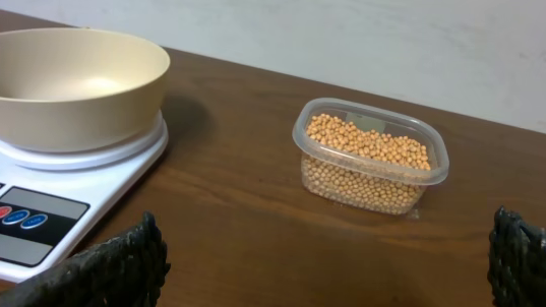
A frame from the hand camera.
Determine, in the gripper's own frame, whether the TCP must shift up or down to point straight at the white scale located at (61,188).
Down
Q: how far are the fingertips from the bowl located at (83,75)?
~38.6 centimeters
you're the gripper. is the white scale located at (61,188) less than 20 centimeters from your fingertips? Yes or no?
No
